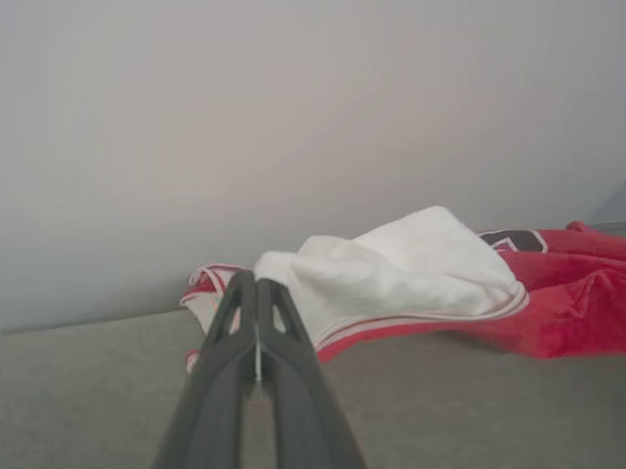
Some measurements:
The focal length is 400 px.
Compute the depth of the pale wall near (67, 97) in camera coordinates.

~10.1 inches

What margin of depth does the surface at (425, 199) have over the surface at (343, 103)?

~5.1 inches

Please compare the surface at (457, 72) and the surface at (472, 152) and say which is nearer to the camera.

the surface at (457, 72)

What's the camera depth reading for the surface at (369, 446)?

~8.8 inches

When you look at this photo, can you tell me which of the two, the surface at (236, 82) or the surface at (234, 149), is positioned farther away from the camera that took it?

the surface at (234, 149)

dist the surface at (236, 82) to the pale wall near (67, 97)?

~4.8 inches

